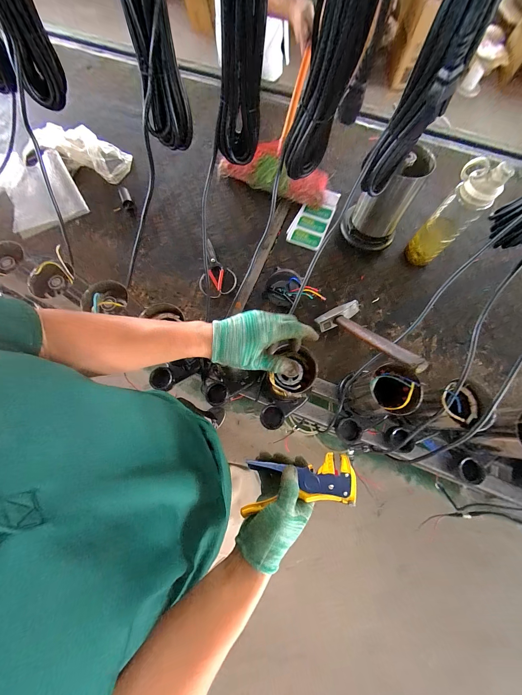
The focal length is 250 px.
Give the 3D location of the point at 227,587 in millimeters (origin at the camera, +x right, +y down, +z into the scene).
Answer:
(-41, 296, 305)

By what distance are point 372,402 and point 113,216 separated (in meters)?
0.871

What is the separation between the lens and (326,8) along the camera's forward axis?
263 millimetres

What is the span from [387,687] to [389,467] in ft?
2.660

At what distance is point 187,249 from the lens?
2.372 ft

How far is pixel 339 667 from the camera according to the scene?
1.045 metres

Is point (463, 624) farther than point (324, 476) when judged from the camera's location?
Yes

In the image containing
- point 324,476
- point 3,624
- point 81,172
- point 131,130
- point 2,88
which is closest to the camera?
point 3,624

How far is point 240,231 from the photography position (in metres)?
0.752

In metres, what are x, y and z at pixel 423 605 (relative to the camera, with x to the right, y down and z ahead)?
(0.708, 1.125, 1.083)

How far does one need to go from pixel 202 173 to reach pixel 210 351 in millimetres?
711

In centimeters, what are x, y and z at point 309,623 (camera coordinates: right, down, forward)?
(21.6, 122.2, 109.9)

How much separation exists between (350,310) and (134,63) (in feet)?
3.790

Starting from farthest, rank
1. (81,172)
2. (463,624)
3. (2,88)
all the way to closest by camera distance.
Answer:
(463,624)
(81,172)
(2,88)

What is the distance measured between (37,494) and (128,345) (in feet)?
0.689

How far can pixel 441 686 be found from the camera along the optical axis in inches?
37.94

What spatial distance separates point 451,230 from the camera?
601 mm

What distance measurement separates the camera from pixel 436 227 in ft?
2.080

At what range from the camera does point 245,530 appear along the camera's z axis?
345 millimetres

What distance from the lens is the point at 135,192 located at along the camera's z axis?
2.683 feet

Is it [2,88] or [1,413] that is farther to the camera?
[2,88]

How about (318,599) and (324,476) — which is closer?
(324,476)

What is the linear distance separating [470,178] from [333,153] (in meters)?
0.503
